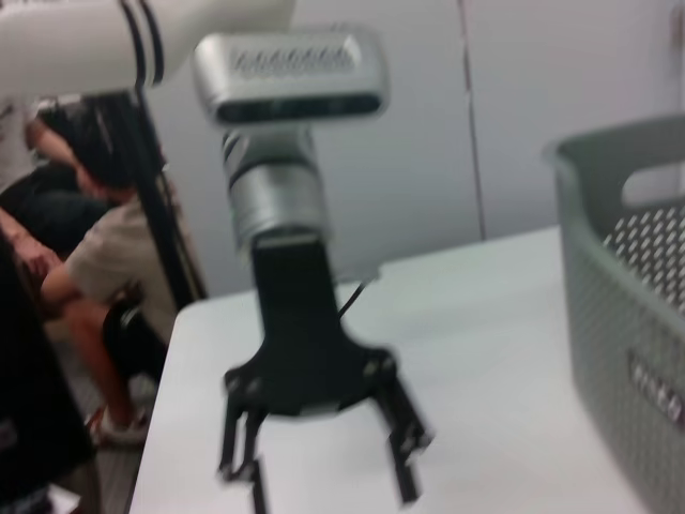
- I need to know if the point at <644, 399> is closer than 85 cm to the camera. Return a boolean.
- true
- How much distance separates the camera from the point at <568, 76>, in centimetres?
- ~76.6 cm
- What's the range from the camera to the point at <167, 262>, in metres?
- ~1.150 m
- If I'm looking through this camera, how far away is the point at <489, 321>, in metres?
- ~0.607 m
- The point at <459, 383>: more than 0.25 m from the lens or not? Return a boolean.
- true
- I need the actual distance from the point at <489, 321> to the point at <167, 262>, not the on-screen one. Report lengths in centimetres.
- ~70.8 cm
